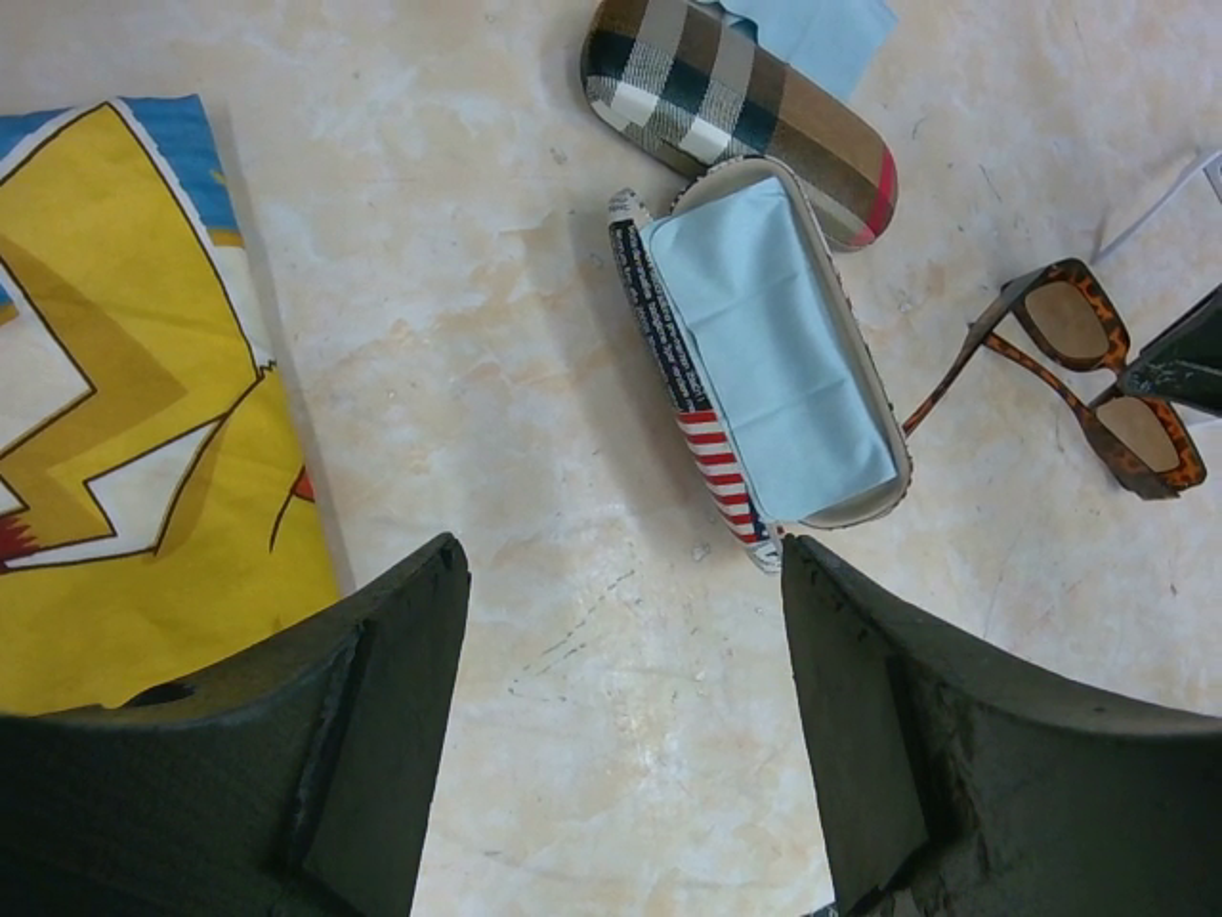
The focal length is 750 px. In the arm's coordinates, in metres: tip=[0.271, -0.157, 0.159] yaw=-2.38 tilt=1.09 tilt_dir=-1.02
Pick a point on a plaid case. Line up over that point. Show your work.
Plaid case: at (673, 77)
Where the gripper would land: (487, 573)
Offset right in the picture ≈ 0.057 m
Offset up in the picture ≈ 0.193 m
Picture right, in the arm's axes = (cos(yaw), sin(yaw)) = (cos(-2.38), sin(-2.38)) = (-0.724, -0.690)
Picture up, in the arm's axes = (-sin(yaw), cos(yaw)) = (0.690, -0.724)
Move = offset right × picture right + offset up × picture up = 0.057 × (-0.724, -0.690) + 0.193 × (0.690, -0.724) = (0.092, -0.179) m
Goal = tip + move = (0.271, -0.157) + (0.092, -0.179) = (0.363, -0.336) m
Length of the move = √(0.092² + (-0.179)²) = 0.201 m
Lined up to begin with (within 0.02 m)? 0.201 ≥ 0.02, so no
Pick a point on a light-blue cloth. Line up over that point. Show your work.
Light-blue cloth: at (732, 258)
Where the gripper would land: (487, 573)
Offset right in the picture ≈ 0.092 m
Offset up in the picture ≈ 0.131 m
Picture right, in the arm's axes = (cos(yaw), sin(yaw)) = (cos(-2.38), sin(-2.38)) = (-0.724, -0.690)
Picture up, in the arm's axes = (-sin(yaw), cos(yaw)) = (0.690, -0.724)
Move = offset right × picture right + offset up × picture up = 0.092 × (-0.724, -0.690) + 0.131 × (0.690, -0.724) = (0.024, -0.158) m
Goal = tip + move = (0.271, -0.157) + (0.024, -0.158) = (0.295, -0.315) m
Length of the move = √(0.024² + (-0.158)²) = 0.160 m
Lined up to begin with (within 0.02 m)? 0.160 ≥ 0.02, so no
